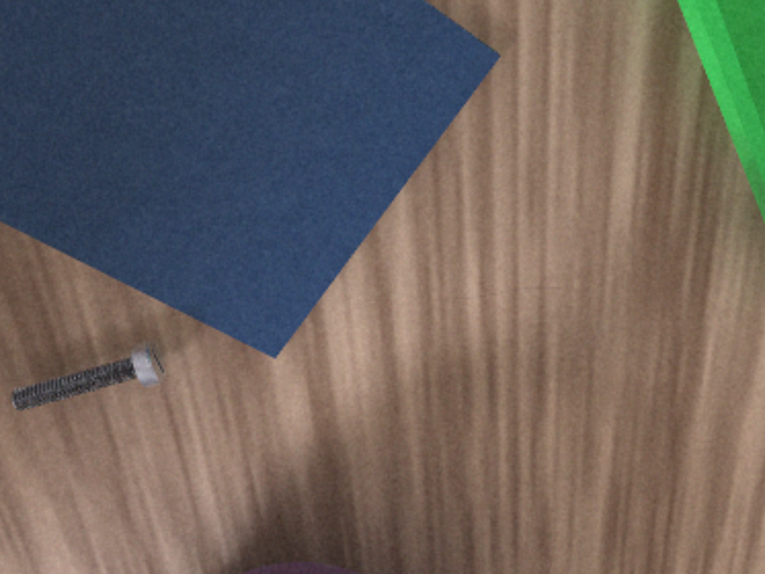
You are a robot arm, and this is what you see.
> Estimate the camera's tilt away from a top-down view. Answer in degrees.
30°
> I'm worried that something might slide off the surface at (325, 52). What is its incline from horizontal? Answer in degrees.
0°
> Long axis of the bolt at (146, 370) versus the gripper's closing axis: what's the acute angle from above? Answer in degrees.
15°
